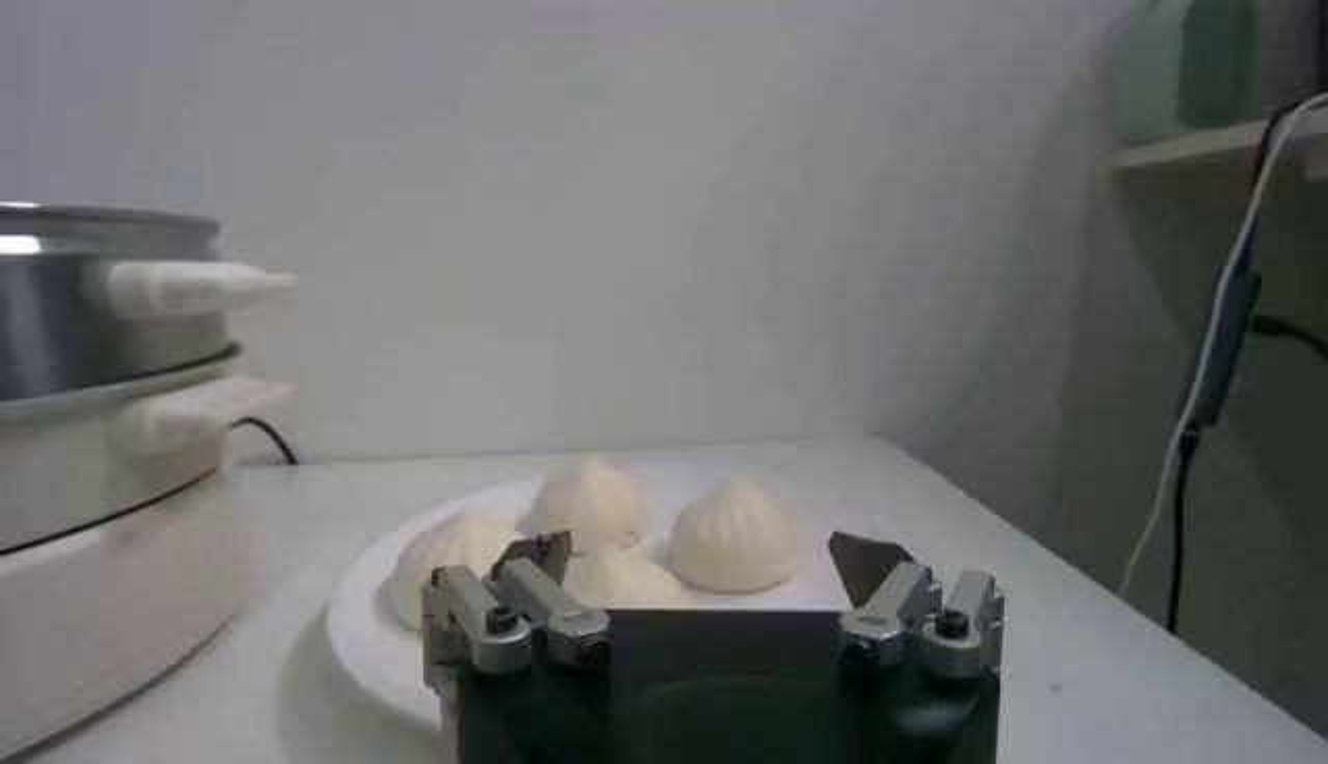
Test: the bun width greater than 12 cm?
No

Distance from the plate at (372, 621) to the bun at (731, 536)?
~18.9 cm

